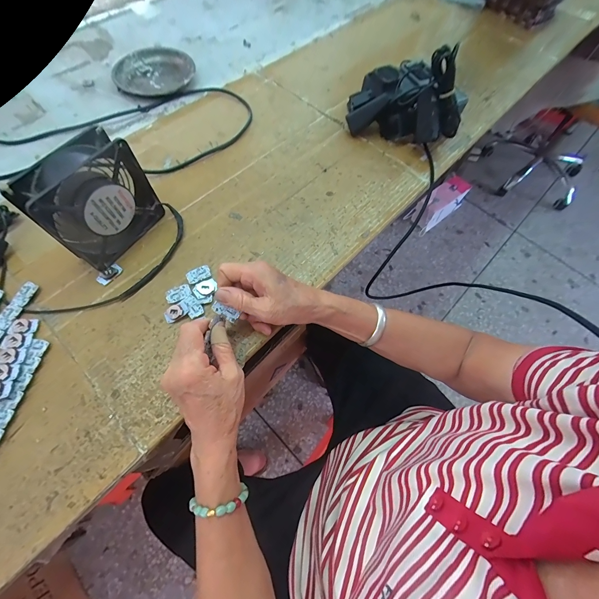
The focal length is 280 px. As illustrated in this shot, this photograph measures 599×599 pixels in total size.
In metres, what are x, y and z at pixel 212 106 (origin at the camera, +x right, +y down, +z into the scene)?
(-0.156, -0.346, 0.505)

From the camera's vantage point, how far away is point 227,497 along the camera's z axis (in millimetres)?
256

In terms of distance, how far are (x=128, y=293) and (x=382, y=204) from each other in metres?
0.376

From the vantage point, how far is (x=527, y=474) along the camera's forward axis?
186 mm

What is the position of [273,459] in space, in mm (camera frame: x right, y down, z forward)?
(-87, 535, 944)

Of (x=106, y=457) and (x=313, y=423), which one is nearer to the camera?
(x=106, y=457)

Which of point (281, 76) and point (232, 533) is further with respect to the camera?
point (281, 76)

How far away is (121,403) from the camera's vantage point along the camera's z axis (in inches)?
11.82

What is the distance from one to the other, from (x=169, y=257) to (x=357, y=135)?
37.3 cm

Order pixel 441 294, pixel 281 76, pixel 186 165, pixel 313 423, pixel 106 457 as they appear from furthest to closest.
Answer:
pixel 441 294
pixel 313 423
pixel 281 76
pixel 186 165
pixel 106 457

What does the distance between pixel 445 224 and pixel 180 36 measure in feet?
4.288

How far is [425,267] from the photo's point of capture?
131.1 centimetres

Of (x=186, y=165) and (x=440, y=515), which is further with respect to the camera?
(x=186, y=165)

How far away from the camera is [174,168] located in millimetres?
440

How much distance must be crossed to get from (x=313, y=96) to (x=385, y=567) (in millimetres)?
667

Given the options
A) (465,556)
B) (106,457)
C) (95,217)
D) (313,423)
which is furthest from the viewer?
(313,423)

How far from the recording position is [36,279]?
0.354 meters

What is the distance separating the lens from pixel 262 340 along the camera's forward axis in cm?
33.7

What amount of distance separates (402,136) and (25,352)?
2.002 ft

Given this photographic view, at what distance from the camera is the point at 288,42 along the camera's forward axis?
62.3 centimetres

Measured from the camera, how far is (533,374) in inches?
10.06

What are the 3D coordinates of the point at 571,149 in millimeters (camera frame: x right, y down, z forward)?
(1409, -777, 1462)

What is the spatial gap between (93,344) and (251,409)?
76.3 centimetres
